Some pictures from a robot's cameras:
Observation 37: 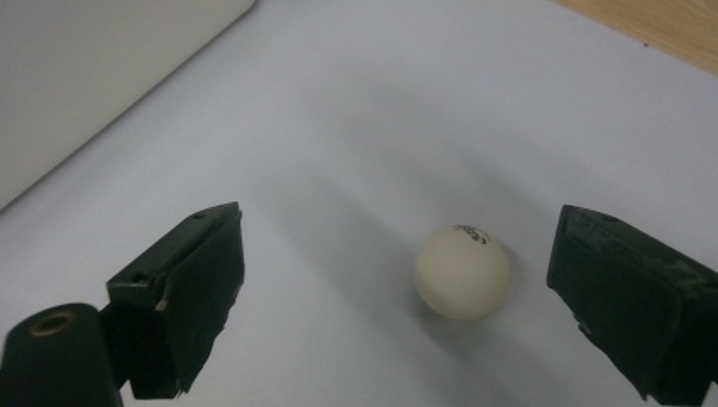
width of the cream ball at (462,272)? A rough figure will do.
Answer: roughly 39 millimeters
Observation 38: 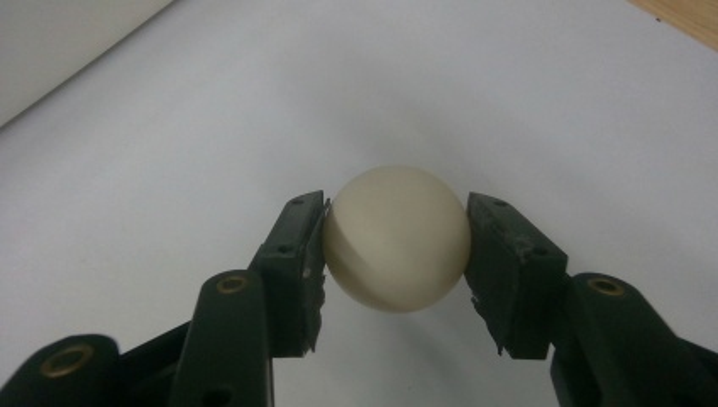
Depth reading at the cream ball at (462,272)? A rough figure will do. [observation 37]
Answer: roughly 143 millimeters
